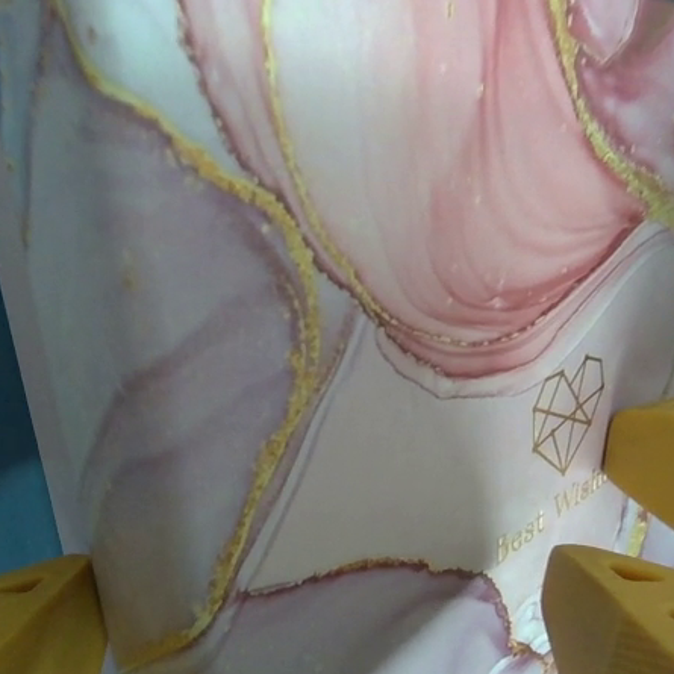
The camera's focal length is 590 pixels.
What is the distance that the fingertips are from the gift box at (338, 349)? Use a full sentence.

The distance separating the gift box at (338, 349) from the fingertips is 45 mm.

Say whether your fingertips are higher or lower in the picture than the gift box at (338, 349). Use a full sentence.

In the picture, the fingertips appear lower than the gift box at (338, 349).

